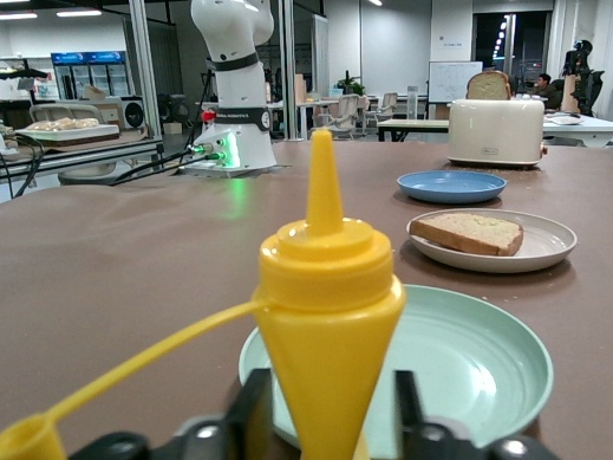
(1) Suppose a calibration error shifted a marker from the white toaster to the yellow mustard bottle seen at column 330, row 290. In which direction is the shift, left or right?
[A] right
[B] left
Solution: [B]
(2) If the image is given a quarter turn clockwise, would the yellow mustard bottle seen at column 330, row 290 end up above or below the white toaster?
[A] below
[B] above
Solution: [B]
